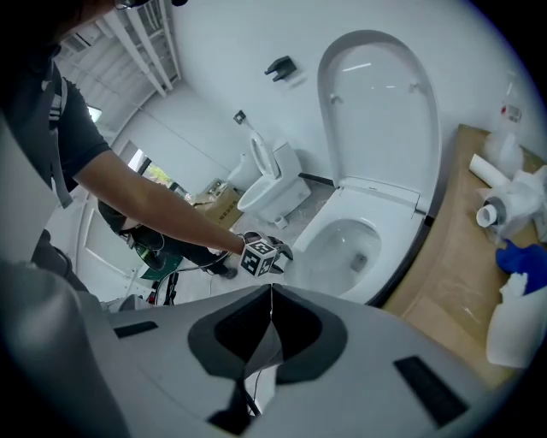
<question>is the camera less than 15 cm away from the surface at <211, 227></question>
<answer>nope</answer>
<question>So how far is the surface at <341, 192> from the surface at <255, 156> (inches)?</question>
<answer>roughly 37.1 in</answer>
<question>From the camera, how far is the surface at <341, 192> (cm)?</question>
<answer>roughly 54.3 cm</answer>
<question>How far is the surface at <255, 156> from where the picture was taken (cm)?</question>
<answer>roughly 117.3 cm</answer>
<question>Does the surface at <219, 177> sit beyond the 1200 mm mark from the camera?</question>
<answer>yep</answer>
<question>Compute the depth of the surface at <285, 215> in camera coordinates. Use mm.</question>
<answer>roughly 1348 mm</answer>
